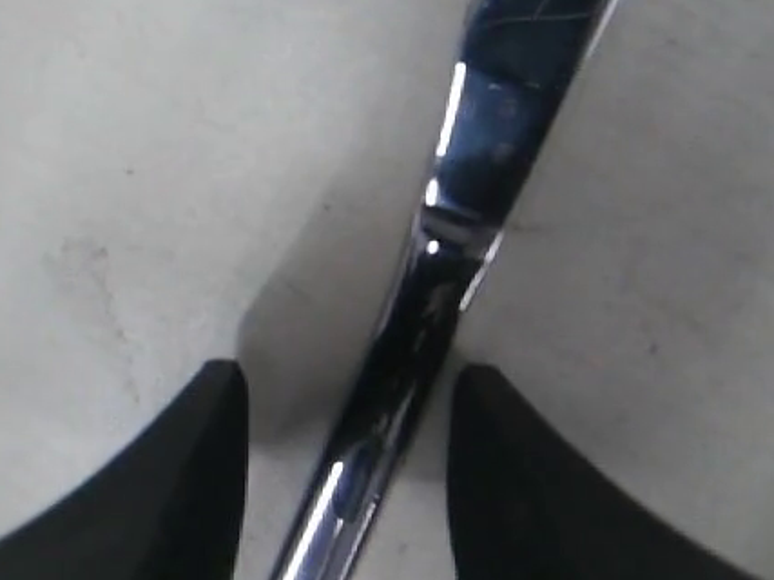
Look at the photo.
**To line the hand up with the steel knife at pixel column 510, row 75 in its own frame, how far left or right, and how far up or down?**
Right 2.1 cm, then up 5.0 cm.

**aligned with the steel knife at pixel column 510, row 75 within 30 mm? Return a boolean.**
False

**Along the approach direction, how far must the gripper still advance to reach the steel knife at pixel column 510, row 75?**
0.7 cm.

